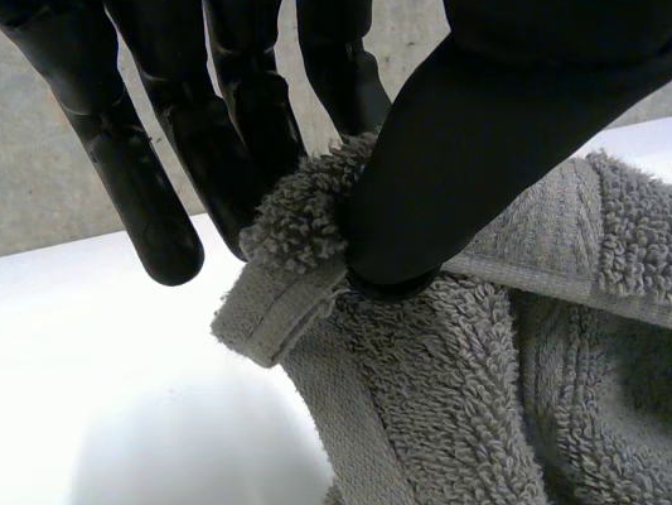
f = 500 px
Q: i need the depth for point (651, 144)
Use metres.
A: Approximately 0.703 metres.
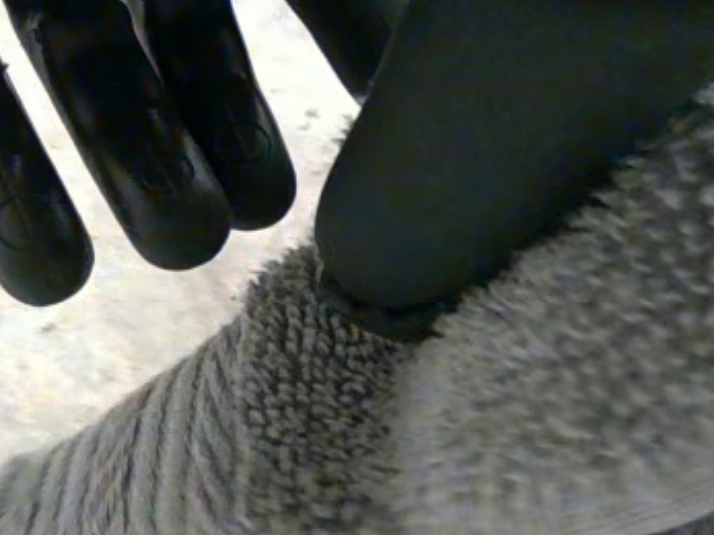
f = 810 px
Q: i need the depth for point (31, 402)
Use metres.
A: Approximately 0.673 metres.
